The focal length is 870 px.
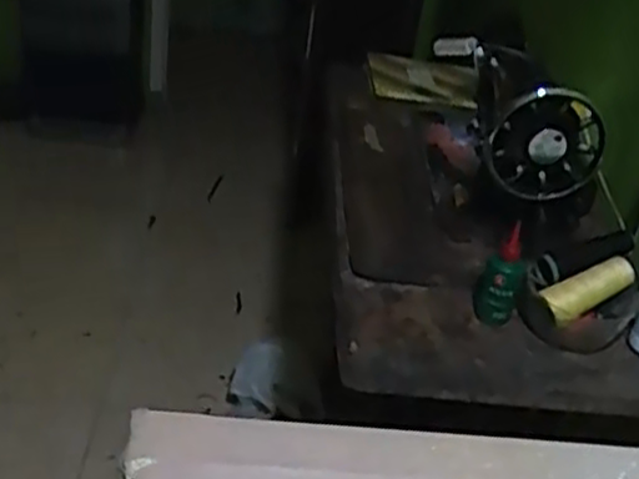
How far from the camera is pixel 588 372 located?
94.2 cm

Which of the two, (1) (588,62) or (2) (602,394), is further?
(1) (588,62)

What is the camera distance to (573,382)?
929 millimetres

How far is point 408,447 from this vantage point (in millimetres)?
779

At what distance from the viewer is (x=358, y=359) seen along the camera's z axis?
0.90 m

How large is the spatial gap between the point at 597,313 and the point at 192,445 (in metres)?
0.48

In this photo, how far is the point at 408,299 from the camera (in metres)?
1.01

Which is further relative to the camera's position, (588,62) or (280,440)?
(588,62)

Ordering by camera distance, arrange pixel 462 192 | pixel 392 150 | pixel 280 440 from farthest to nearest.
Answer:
pixel 392 150 > pixel 462 192 > pixel 280 440

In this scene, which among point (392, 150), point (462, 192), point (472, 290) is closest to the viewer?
point (472, 290)

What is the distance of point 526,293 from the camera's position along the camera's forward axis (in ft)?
3.18

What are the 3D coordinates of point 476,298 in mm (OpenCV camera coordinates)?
(180, 68, 1000)

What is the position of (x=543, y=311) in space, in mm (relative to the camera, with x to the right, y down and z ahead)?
(248, 79, 963)

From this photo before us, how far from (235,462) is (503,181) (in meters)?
0.50

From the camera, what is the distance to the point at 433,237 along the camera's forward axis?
116.3cm

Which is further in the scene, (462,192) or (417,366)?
(462,192)

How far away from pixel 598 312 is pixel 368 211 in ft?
1.26

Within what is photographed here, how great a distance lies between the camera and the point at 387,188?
4.225 feet

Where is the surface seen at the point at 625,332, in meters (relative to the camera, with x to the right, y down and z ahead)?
(0.341, 0.104, 0.970)

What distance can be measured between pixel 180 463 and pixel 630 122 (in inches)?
39.06

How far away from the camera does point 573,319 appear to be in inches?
37.94

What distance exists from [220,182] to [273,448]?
2153 mm

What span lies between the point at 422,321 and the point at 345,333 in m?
0.10
